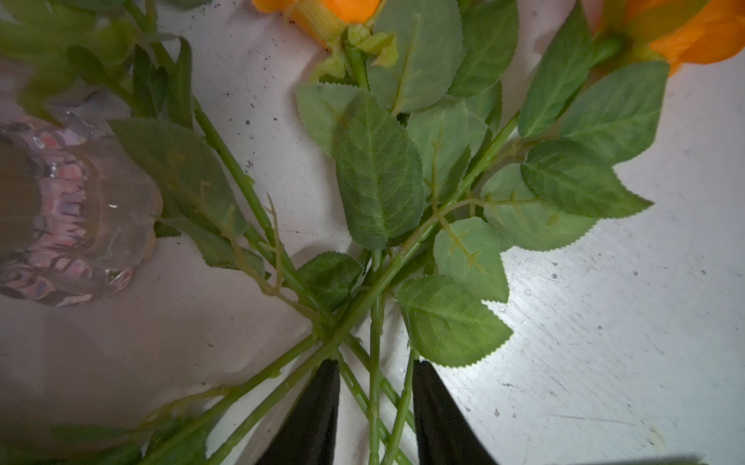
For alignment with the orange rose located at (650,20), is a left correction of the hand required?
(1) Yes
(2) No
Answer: (2)
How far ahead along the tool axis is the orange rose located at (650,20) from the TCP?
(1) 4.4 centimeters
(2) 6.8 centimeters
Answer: (2)
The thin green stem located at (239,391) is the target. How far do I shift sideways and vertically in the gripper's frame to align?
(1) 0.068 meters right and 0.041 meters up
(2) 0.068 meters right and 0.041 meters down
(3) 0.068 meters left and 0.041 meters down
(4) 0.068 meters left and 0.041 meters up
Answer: (3)
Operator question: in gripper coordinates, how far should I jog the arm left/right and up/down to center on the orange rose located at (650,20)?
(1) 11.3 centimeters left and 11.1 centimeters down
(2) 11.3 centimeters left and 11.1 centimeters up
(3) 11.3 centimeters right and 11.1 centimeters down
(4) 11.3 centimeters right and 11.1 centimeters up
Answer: (4)
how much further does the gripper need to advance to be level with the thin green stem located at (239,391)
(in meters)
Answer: 0.021 meters
